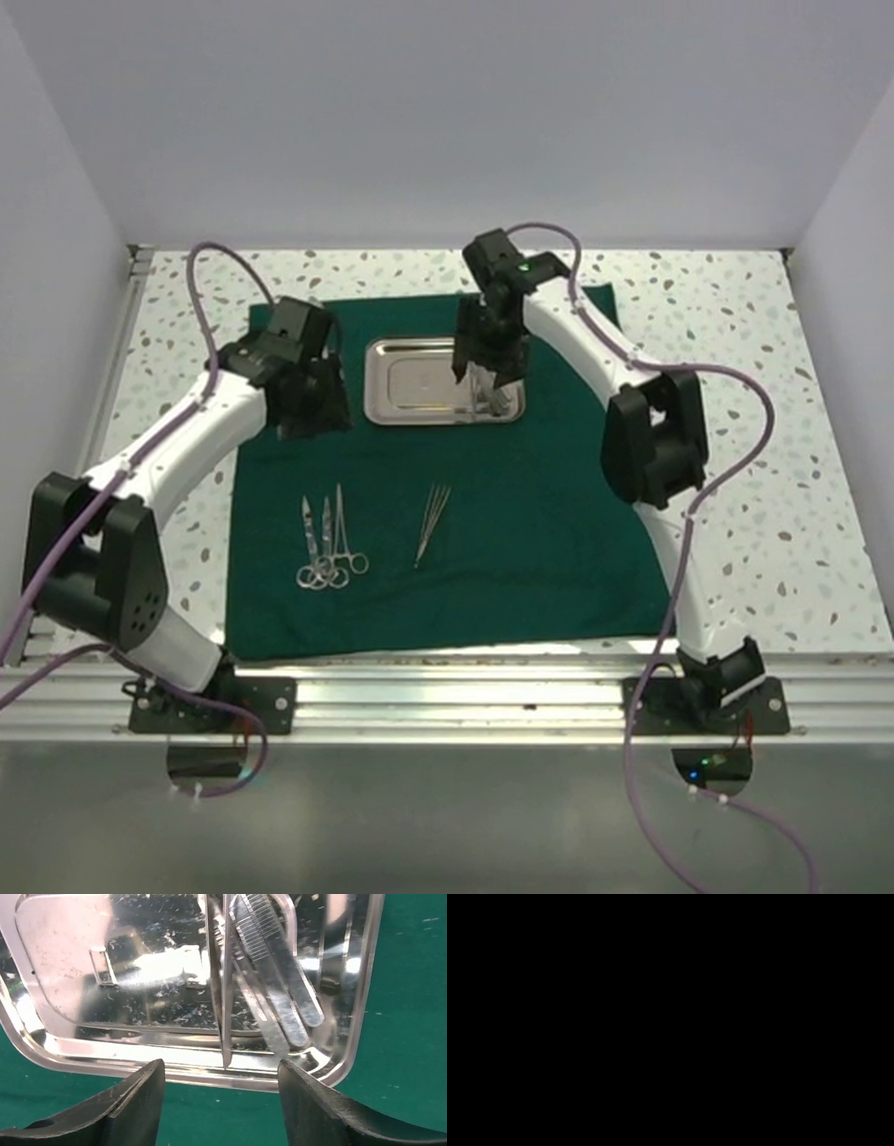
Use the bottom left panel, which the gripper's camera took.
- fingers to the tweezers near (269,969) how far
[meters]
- Distance is 0.060 m.
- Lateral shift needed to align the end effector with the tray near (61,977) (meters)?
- That's 0.107 m to the left.
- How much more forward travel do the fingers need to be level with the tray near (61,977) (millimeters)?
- Close to 75 mm.
